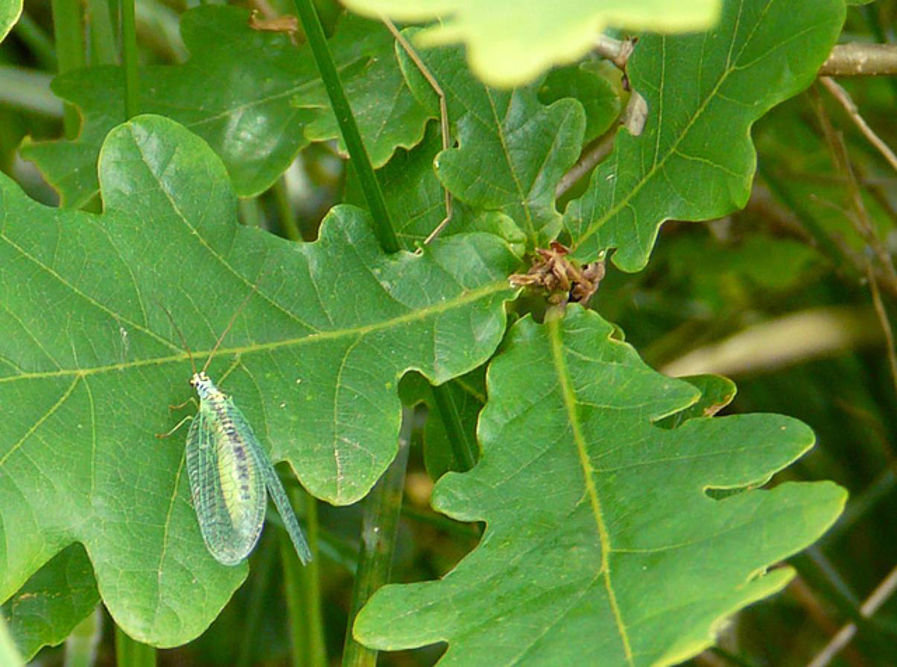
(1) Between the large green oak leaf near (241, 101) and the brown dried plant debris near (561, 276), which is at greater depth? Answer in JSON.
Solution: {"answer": "large green oak leaf"}
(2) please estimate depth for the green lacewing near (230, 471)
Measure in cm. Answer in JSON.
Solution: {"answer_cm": 14.3}
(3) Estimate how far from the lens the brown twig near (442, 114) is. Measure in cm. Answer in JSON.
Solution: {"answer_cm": 15.2}
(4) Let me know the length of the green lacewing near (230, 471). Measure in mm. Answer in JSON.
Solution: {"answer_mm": 22}
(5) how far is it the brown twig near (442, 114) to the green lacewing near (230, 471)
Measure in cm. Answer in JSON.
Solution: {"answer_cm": 3.8}
